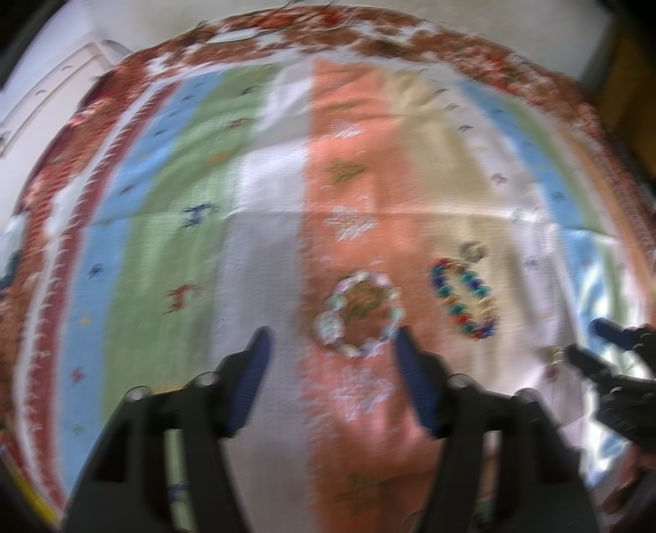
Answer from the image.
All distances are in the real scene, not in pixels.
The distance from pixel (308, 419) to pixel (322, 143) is twenty-six centimetres.
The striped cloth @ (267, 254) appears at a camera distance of nineteen centimetres.
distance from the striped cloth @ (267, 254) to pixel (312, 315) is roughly six centimetres
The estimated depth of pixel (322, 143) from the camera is twenty-five centimetres.
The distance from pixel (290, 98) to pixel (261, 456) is forty-one centimetres.
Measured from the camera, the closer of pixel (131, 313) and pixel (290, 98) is pixel (131, 313).
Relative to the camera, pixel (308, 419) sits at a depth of fourteen centimetres.
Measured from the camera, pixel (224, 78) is thirty-four centimetres away.
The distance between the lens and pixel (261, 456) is thirteen centimetres.
